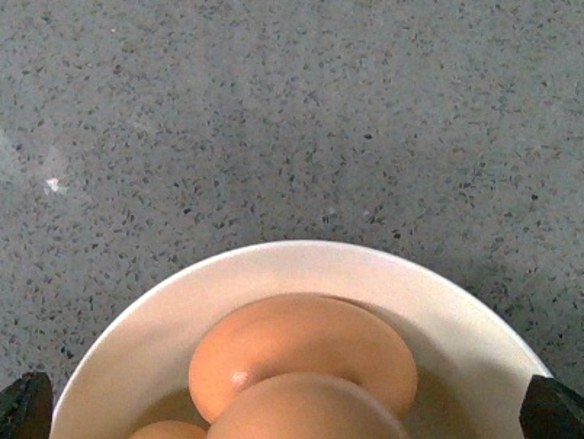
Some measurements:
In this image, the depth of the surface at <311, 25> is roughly 25.9cm.
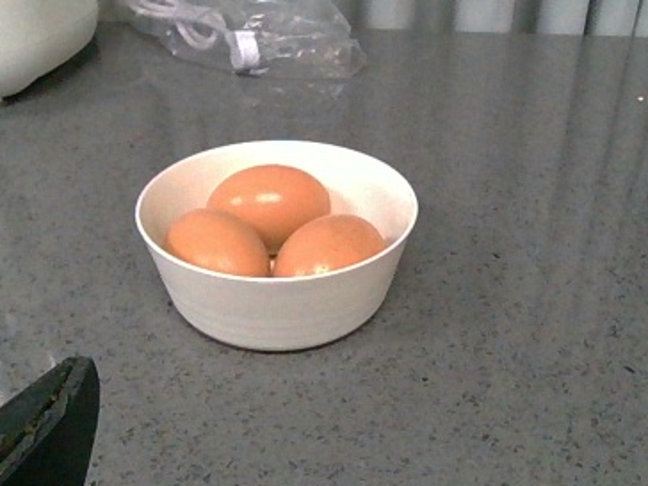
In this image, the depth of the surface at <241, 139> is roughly 47.7cm.
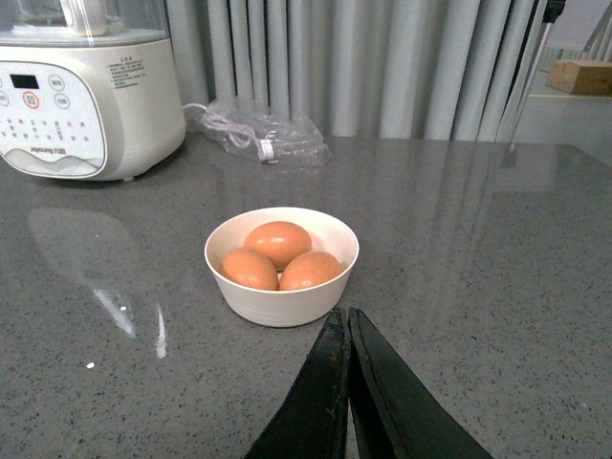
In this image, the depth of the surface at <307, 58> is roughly 64.8cm.
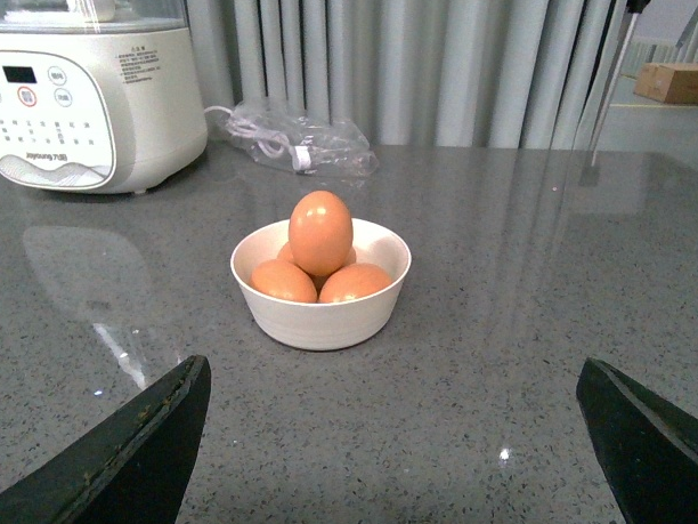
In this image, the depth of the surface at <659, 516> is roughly 7.7cm.
